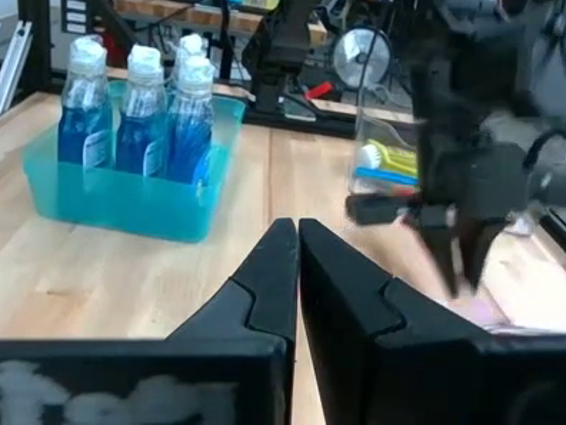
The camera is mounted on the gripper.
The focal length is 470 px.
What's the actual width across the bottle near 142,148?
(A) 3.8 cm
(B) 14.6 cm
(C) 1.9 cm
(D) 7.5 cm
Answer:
A
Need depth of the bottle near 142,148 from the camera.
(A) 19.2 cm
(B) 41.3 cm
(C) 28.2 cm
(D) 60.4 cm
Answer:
B
